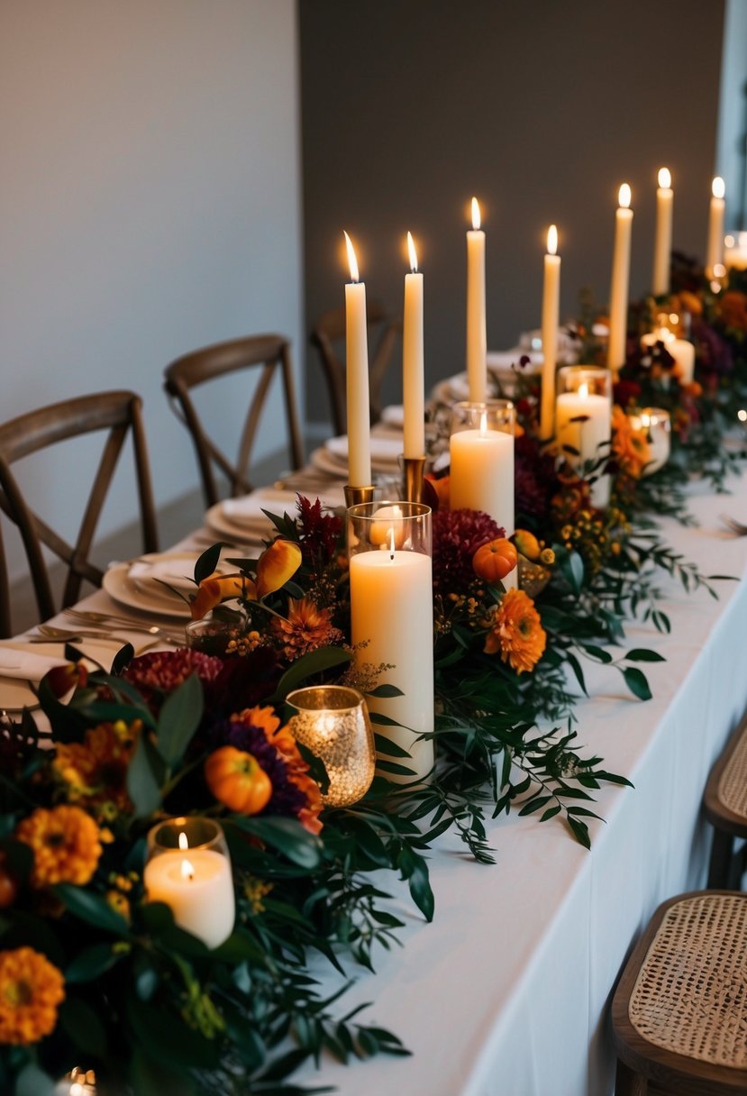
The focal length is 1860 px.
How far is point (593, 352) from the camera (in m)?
2.581
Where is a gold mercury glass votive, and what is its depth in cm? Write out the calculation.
Pixel: (336, 737)
Endpoints: (315, 685), (359, 799)
Span in the image = √((359 - 315)² + (799 - 685)²) = 122 px
Physical span ≈ 9.2 cm
Distance = focal length × physical span / span in the image = 1860 × 9.2 / 122 = 140.3 cm
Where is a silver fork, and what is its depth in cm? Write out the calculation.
Pixel: (125, 624)
Endpoints: (65, 610), (183, 638)
Span in the image = √((183 - 65)² + (638 - 610)²) = 121 px
Physical span ≈ 12.7 cm
Distance = focal length × physical span / span in the image = 1860 × 12.7 / 121 = 195.2 cm
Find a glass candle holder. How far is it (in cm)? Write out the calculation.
Pixel: (396, 624)
Endpoints: (385, 503), (409, 780)
Span in the image = √((409 - 385)² + (780 - 503)²) = 278 px
Physical span ≈ 22.4 cm
Distance = focal length × physical span / span in the image = 1860 × 22.4 / 278 = 149.9 cm
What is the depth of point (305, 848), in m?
1.282
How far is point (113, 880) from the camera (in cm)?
123.6
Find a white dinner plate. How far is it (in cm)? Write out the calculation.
Pixel: (151, 591)
Endpoints: (103, 587), (195, 589)
Span in the image = √((195 - 103)² + (589 - 587)²) = 92 px
Physical span ≈ 9.8 cm
Distance = focal length × physical span / span in the image = 1860 × 9.8 / 92 = 198.1 cm
